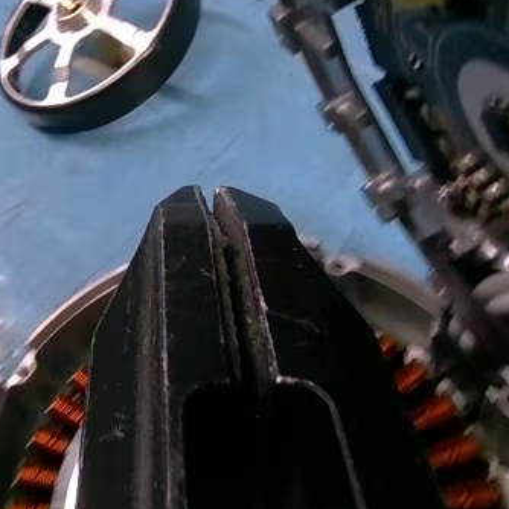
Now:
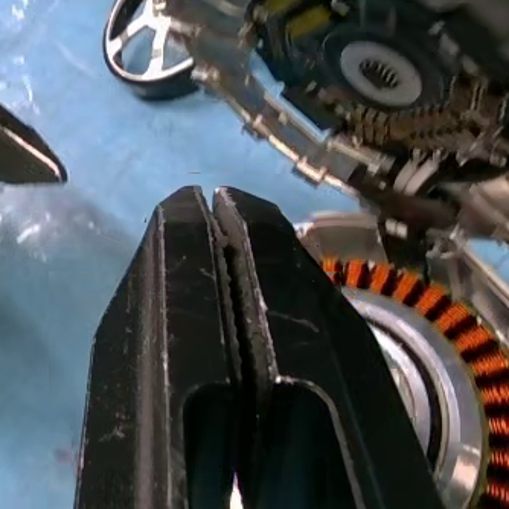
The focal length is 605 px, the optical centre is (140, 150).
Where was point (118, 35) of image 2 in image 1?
[14, 52]
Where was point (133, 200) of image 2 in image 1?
[20, 260]
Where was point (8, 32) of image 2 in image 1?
out of view
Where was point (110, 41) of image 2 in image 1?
[4, 59]
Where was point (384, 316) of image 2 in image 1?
hidden
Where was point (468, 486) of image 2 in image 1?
out of view
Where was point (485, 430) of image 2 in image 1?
out of view
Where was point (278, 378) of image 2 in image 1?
on the gripper
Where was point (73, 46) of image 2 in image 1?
out of view
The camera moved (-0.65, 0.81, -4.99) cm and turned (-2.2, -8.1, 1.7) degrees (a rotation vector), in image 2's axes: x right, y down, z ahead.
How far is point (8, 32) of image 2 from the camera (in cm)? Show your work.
Match in image 1: out of view, so can't triangulate
Depth ≈ 40.5 cm
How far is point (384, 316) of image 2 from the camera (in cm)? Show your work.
Match in image 1: hidden, so can't triangulate
Depth ≈ 13.6 cm
